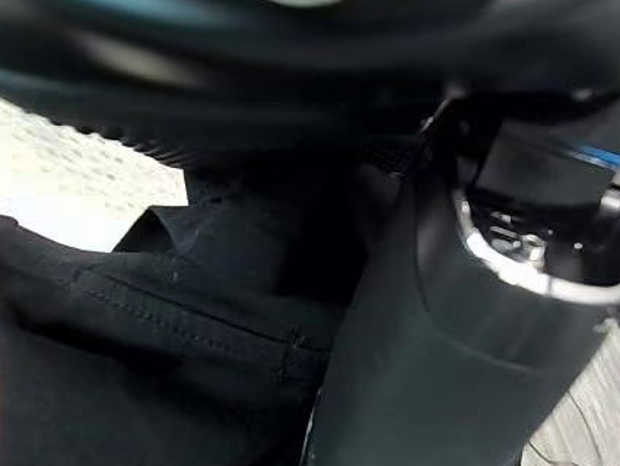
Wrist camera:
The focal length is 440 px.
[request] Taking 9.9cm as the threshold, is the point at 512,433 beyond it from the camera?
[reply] No
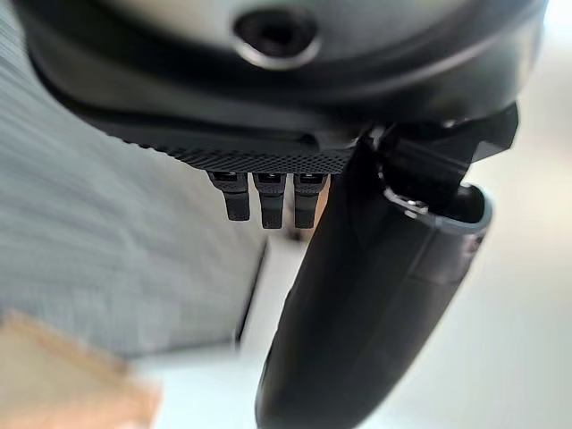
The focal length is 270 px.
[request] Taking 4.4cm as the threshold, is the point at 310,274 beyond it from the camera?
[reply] Yes
